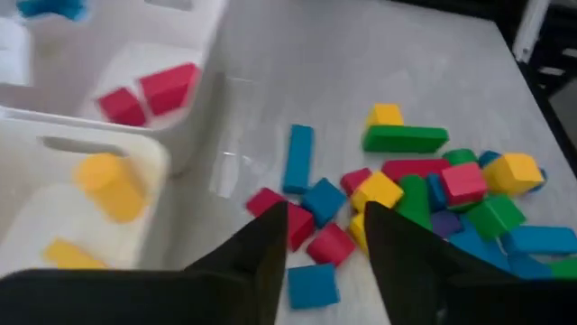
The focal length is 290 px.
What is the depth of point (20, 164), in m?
0.222
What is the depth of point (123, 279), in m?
0.036
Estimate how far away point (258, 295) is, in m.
0.066
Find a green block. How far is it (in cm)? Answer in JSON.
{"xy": [388, 138], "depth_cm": 31.2}
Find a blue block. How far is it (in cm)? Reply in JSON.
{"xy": [313, 292], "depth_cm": 22.7}
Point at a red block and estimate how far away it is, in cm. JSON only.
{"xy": [331, 247], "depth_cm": 24.6}
